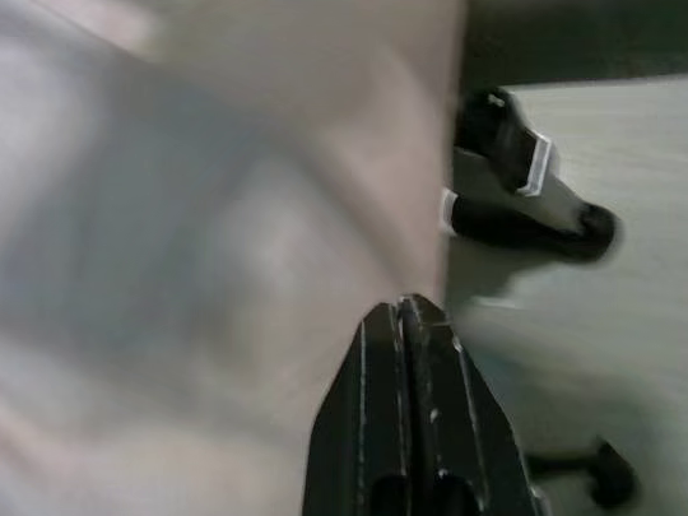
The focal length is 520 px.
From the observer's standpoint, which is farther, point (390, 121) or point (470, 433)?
point (390, 121)

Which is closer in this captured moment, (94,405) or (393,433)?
(393,433)

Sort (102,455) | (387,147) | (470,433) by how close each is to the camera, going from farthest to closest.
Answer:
1. (387,147)
2. (102,455)
3. (470,433)

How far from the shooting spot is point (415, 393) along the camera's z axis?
0.078m

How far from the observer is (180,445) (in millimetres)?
102

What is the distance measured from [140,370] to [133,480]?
2.1 cm

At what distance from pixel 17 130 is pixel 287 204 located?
64 millimetres

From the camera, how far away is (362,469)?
0.219 feet

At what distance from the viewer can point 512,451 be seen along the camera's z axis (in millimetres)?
69

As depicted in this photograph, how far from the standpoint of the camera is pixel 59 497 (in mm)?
102

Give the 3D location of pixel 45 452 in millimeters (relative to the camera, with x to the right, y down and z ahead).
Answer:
(-59, 39, 104)

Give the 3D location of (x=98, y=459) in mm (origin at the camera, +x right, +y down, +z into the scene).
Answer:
(-48, 39, 102)

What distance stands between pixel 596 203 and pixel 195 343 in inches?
25.39

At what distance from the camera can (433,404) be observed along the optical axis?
0.074m

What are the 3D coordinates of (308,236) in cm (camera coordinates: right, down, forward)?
(-0.8, -0.5, 11.6)

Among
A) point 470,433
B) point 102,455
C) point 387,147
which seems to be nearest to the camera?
point 470,433

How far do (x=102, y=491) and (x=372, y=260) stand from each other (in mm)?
72

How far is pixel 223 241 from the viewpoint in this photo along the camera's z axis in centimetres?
11.2

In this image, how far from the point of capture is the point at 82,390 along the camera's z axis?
107 mm

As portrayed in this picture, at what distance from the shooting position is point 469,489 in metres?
0.065

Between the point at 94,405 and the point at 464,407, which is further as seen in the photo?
the point at 94,405

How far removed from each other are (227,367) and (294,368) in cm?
1.4

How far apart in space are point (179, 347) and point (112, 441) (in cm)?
2.2
